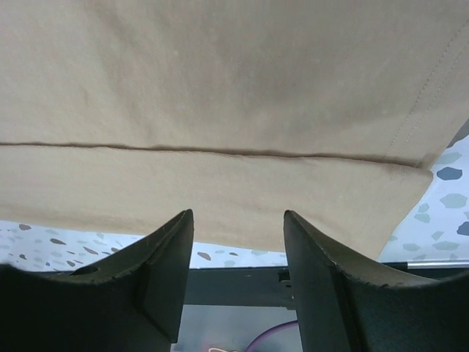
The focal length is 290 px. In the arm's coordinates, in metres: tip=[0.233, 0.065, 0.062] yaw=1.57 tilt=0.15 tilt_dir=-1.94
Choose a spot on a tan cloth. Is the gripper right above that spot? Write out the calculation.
Tan cloth: at (239, 111)
Spot straight below the gripper: (250, 143)
Gap right in the picture ≈ -0.006 m
Gap up in the picture ≈ 0.025 m
Picture right, in the arm's axes = (cos(yaw), sin(yaw)) = (cos(1.57), sin(1.57)) = (0.001, 1.000)
Picture up, in the arm's axes = (-sin(yaw), cos(yaw)) = (-1.000, 0.001)
Move = gap right × picture right + gap up × picture up = -0.006 × (0.001, 1.000) + 0.025 × (-1.000, 0.001) = (-0.025, -0.006) m
New position = tip + move = (0.233, 0.065) + (-0.025, -0.006) = (0.208, 0.059) m
Length of the move = √((-0.025)² + (-0.006)²) = 0.026 m
Lined up (within 0.02 m)? 0.026 ≥ 0.02, so no
